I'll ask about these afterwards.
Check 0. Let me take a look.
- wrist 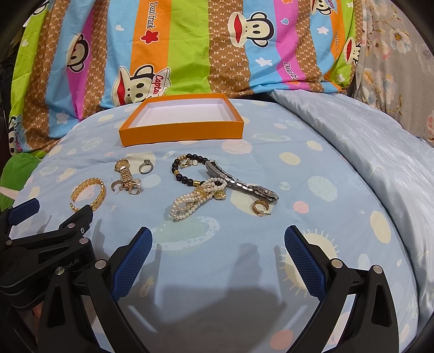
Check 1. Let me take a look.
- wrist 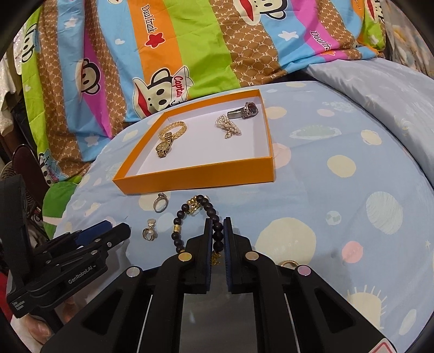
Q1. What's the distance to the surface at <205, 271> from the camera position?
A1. about 2.8 inches

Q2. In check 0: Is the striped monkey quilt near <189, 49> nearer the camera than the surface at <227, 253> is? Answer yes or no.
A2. no

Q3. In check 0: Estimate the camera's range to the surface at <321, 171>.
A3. about 8.7 inches

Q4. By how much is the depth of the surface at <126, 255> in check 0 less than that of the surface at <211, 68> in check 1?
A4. 13.7 inches

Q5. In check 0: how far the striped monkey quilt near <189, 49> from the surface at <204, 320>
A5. about 26.6 inches

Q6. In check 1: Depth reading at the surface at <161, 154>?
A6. about 10.2 inches

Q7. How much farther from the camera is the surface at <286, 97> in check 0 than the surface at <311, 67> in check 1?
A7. 4.2 inches

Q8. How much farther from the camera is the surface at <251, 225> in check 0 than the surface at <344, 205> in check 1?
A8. 1.5 inches

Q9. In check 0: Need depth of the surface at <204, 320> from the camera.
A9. about 3.6 inches

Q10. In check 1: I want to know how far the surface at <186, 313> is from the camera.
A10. about 3.9 inches

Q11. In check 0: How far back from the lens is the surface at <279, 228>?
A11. about 6.0 inches

